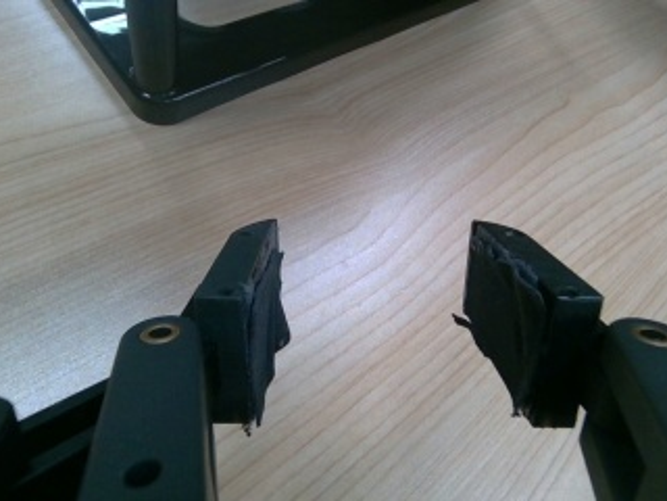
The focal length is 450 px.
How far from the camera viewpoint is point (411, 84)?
0.756 ft

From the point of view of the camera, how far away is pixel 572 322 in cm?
7.2

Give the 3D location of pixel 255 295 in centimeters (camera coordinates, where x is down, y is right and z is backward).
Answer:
(0.8, -1.4, -8.1)

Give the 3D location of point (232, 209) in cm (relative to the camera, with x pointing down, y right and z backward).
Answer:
(-1.6, -3.9, -17.4)

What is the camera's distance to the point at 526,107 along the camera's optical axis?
24.8 centimetres

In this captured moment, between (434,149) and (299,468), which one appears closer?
(299,468)

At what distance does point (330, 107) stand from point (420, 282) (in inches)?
3.58

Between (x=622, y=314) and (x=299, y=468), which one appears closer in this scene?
(x=299, y=468)

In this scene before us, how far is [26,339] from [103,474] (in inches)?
4.45

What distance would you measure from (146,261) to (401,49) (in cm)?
17.2

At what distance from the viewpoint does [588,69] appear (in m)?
0.28

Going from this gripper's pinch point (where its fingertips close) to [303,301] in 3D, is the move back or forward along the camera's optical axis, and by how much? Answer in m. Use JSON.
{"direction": "forward", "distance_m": 0.055}

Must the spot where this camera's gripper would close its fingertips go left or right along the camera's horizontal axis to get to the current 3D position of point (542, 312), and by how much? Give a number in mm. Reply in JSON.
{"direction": "right", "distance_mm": 25}

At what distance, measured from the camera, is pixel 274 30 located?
0.672 feet

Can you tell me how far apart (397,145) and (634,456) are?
0.17 m

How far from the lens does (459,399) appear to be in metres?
0.17

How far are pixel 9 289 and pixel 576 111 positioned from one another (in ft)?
0.93

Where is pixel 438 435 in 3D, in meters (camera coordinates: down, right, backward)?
(0.065, 0.037, -0.159)

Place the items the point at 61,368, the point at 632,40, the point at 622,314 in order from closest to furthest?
the point at 61,368 < the point at 622,314 < the point at 632,40

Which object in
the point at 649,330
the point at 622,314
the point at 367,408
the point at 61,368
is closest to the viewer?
the point at 649,330

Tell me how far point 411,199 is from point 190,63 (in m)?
0.11

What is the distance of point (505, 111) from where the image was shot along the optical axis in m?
0.24

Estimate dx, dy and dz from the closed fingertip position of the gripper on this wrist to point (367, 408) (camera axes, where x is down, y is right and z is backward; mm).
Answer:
(52, 3, -45)

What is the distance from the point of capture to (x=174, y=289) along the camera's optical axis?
155 mm

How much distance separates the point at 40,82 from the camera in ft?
0.57

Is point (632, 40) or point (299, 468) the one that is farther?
point (632, 40)

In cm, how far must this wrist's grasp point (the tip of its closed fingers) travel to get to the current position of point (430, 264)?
8.3
